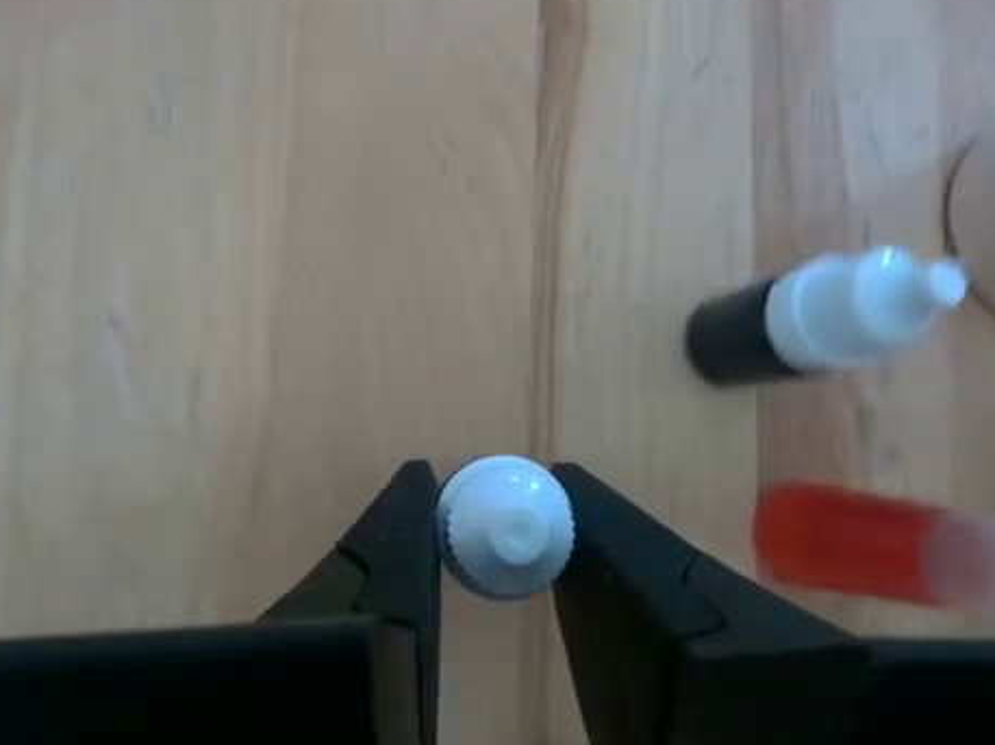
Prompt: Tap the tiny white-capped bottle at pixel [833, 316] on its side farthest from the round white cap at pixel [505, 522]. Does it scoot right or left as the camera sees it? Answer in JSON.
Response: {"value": "left"}

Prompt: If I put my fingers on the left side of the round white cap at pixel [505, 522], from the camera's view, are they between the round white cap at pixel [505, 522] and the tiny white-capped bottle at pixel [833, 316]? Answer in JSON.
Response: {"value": "no"}

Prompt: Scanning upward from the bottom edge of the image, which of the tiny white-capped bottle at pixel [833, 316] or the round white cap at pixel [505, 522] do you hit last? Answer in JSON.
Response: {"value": "the tiny white-capped bottle"}

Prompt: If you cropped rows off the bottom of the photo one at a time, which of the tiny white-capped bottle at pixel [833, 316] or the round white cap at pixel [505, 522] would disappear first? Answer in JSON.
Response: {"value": "the round white cap"}

